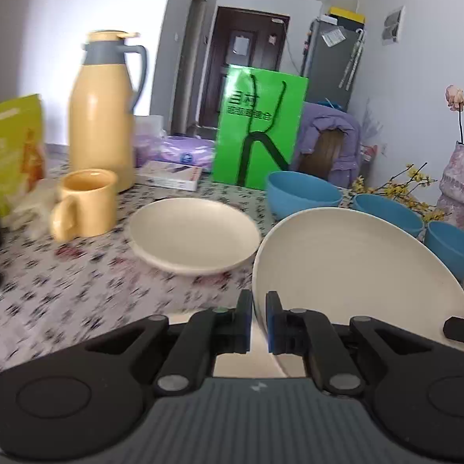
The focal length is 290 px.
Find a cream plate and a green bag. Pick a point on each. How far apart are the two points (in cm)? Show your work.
Cream plate: at (181, 235), depth ≈ 46.3 cm
Green bag: at (262, 102), depth ≈ 60.7 cm
Gap across the image ≈ 31.4 cm
Depth gap = 60.7 - 46.3 = 14.4 cm
Straight-line distance = √(gap across the image² + depth gap²) = √(31.4² + 14.4²) = 34.5 cm
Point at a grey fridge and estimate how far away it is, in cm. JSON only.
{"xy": [325, 63], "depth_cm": 283.9}
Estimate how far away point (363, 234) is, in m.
0.248
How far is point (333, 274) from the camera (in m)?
0.226
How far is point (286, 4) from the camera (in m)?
3.877
